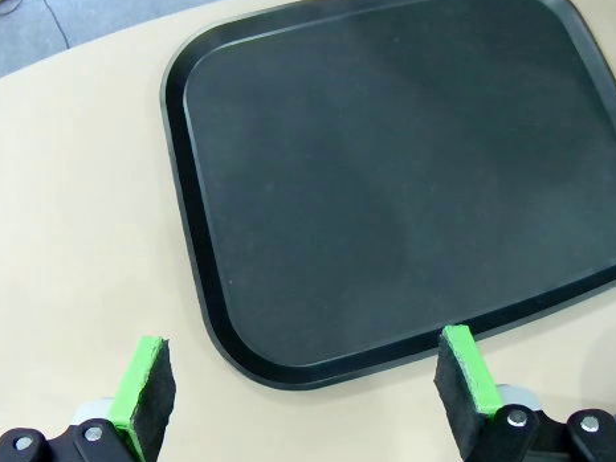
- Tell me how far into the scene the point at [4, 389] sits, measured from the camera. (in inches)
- 11.7 in
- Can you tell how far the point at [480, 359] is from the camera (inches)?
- 4.6 in
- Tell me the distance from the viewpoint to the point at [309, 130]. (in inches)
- 12.7 in
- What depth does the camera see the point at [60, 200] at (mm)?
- 323 mm
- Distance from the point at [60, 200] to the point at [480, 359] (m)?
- 0.313 m
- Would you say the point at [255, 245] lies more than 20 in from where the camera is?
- nope
